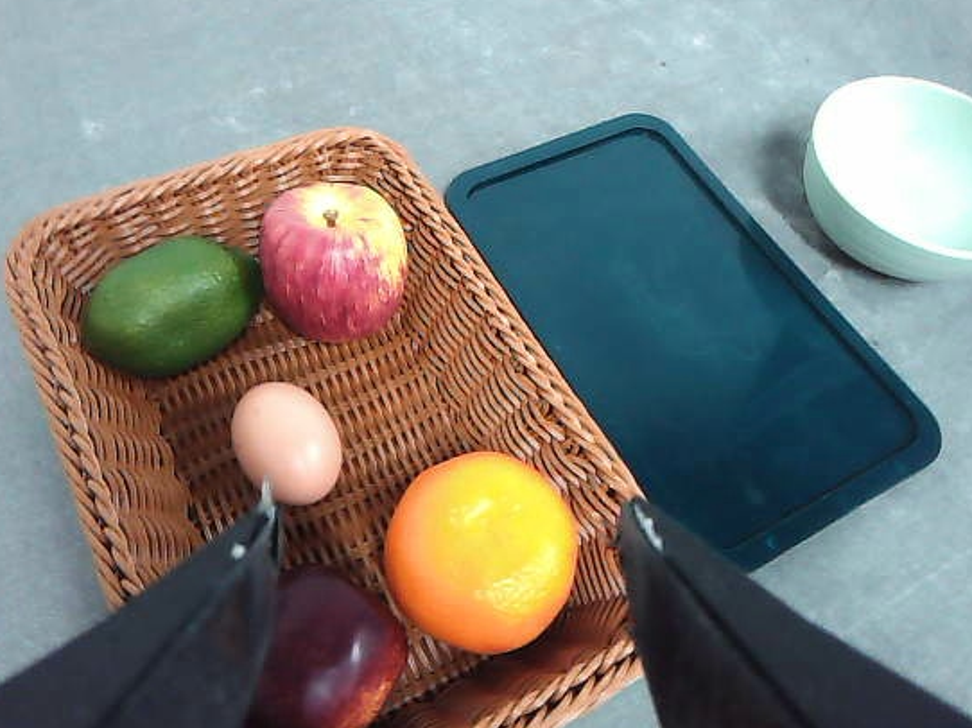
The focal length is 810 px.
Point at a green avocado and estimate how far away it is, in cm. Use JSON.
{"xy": [171, 305], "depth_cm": 36.3}
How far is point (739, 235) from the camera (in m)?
0.493
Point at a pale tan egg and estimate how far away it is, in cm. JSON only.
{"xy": [289, 443], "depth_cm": 34.5}
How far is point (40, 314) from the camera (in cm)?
35.1
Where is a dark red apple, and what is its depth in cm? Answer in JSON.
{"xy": [332, 664], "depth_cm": 28.1}
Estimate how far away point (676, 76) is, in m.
0.575
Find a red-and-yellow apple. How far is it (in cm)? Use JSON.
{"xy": [332, 259], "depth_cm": 36.3}
